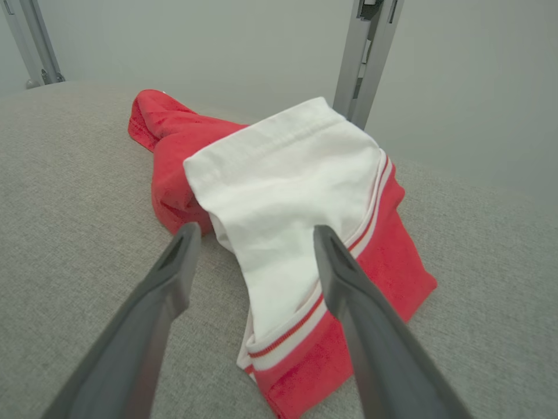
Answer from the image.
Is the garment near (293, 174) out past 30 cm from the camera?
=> No
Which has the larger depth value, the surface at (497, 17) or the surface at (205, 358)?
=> surface at (497, 17)
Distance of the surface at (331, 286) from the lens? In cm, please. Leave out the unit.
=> 8.6
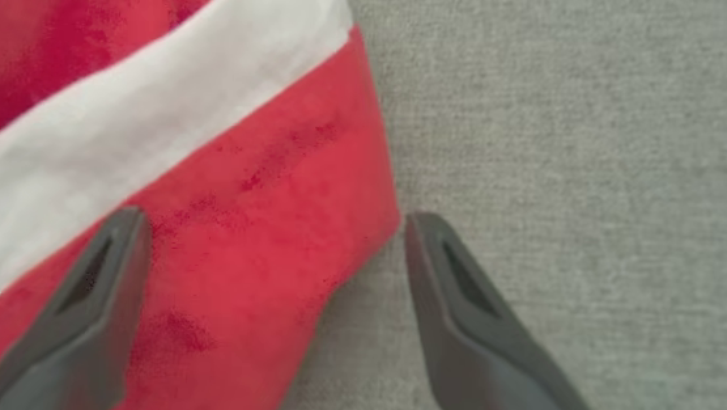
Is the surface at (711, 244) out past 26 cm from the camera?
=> No
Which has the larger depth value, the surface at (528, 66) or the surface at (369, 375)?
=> surface at (528, 66)
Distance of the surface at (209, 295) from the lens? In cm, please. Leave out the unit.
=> 10.1
